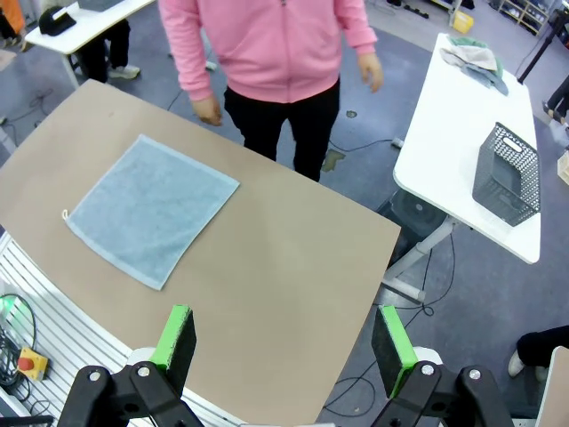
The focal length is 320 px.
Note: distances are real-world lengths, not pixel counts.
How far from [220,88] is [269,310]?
197.8cm

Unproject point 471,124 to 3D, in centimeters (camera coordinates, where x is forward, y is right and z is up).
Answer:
(106.4, 71.5, 36.7)

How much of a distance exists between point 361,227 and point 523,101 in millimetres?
1258

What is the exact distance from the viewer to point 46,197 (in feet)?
2.432

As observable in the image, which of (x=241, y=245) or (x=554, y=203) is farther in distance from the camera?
(x=554, y=203)

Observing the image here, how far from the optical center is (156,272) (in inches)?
27.29

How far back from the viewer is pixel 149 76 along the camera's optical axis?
87.74 inches

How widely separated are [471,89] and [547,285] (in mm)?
1614

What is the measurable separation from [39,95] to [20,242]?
233.1cm

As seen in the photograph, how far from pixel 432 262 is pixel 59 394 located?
1883 millimetres

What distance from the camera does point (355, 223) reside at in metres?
0.810

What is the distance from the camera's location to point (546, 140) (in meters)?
2.488

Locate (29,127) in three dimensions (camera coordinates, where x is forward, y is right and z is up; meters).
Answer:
(1.916, -2.053, 0.740)

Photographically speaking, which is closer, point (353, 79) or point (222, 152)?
point (222, 152)

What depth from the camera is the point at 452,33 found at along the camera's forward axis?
3.236m

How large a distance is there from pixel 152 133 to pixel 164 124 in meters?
0.050

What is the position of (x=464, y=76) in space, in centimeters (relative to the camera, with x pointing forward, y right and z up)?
(122.2, 82.0, 65.8)

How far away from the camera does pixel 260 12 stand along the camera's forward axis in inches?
25.36

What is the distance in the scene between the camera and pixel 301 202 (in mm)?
818

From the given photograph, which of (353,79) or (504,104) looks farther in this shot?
(353,79)

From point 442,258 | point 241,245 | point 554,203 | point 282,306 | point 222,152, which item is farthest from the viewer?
point 554,203

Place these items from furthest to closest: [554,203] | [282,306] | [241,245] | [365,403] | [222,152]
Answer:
[554,203] → [365,403] → [222,152] → [241,245] → [282,306]

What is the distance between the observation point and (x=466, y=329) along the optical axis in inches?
62.71
